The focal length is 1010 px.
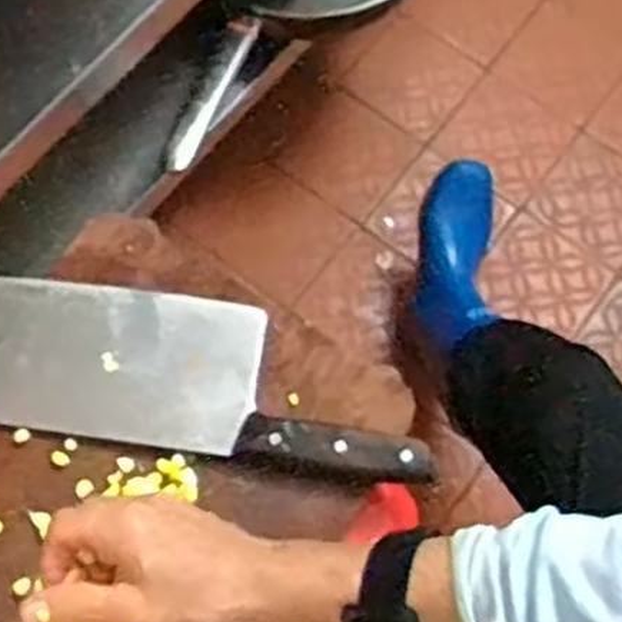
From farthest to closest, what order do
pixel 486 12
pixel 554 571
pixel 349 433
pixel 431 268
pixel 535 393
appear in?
pixel 486 12
pixel 431 268
pixel 535 393
pixel 349 433
pixel 554 571

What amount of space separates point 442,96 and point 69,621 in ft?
3.459

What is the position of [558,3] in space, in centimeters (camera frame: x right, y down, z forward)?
(35.2, -43.9, 145.2)

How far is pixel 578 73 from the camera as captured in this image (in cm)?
139.5

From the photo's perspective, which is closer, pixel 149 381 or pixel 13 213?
pixel 149 381

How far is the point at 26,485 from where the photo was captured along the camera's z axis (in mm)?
631

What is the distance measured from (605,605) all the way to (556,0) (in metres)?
1.208

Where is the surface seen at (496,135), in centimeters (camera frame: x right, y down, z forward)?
(24.5, -23.2, 134.2)

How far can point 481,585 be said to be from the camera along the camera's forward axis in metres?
0.437

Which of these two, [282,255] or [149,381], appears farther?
[282,255]

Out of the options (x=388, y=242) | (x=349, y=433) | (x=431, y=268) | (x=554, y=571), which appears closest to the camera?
(x=554, y=571)

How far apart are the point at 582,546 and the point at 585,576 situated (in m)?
0.014

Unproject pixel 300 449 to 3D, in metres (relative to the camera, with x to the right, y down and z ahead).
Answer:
(-0.006, 0.087, 0.630)

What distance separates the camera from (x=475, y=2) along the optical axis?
141.8cm

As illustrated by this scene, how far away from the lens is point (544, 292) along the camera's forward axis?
1.285 metres

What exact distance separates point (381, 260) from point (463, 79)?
31.7 centimetres

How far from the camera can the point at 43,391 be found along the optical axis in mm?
652

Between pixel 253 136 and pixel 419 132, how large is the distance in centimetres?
23.8

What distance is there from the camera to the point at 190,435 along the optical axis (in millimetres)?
644

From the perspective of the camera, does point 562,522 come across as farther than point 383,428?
No

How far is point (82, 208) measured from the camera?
1065 millimetres

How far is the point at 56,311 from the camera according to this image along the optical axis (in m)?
0.670

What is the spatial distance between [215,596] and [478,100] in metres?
1.008
